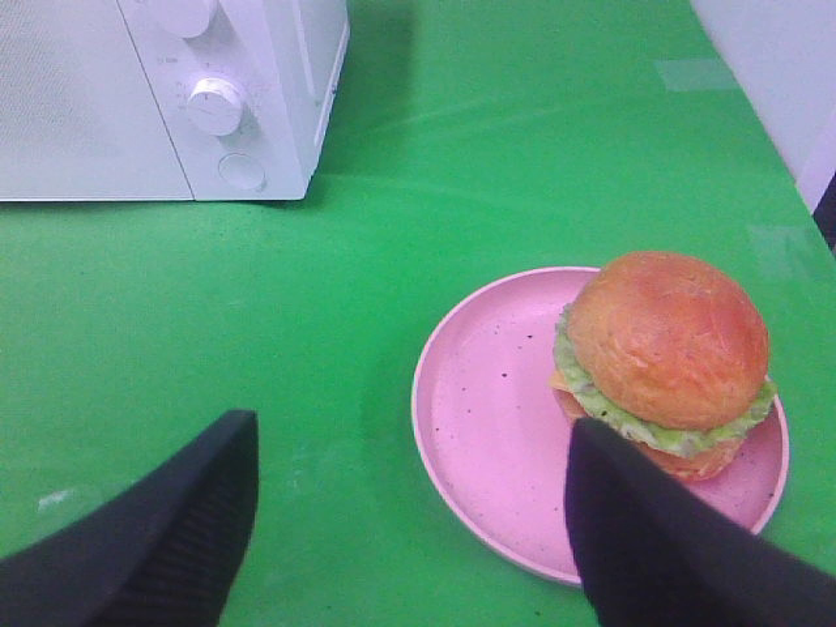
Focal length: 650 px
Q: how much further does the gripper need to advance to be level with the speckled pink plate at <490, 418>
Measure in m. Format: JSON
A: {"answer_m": 0.248}
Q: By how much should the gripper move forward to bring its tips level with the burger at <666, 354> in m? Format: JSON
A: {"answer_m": 0.184}
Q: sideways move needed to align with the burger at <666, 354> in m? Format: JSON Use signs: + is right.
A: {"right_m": 0.125}
